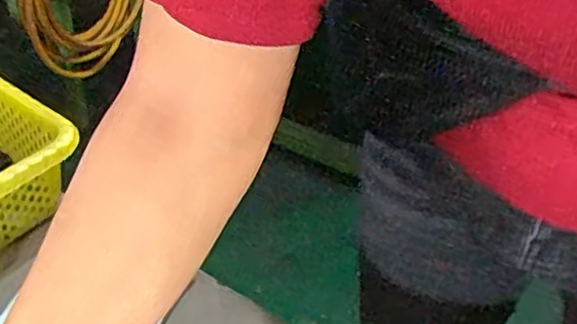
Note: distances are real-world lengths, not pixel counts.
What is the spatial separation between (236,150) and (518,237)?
246mm

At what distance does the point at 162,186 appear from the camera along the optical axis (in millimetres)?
315

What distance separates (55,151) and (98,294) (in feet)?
0.77

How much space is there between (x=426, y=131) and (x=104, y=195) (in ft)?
0.71

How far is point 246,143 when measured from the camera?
0.33m

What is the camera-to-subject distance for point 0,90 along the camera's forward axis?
59.0cm

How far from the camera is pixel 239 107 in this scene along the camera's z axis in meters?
0.32

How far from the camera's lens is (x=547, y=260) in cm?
47.8

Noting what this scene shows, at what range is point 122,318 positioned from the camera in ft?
1.04

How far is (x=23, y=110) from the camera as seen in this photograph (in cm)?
58.0

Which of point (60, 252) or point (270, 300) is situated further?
point (270, 300)

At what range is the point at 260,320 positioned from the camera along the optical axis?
48.6cm

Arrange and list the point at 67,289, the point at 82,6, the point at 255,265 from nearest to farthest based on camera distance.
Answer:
the point at 67,289, the point at 255,265, the point at 82,6

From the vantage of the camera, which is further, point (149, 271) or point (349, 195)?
point (349, 195)

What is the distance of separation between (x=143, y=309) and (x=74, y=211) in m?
0.06

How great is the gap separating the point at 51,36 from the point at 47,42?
1.6 cm

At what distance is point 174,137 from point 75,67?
1.29m

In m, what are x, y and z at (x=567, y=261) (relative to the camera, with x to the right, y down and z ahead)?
(0.182, 0.065, 0.468)

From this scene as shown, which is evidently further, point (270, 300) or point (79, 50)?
point (79, 50)

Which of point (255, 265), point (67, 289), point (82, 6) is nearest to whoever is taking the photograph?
point (67, 289)

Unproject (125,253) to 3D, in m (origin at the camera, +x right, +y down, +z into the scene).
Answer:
(-0.081, 0.045, 0.313)

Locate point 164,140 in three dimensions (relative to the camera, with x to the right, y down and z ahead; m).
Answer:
(-0.061, -0.011, 0.312)

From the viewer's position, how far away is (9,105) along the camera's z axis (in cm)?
58.9
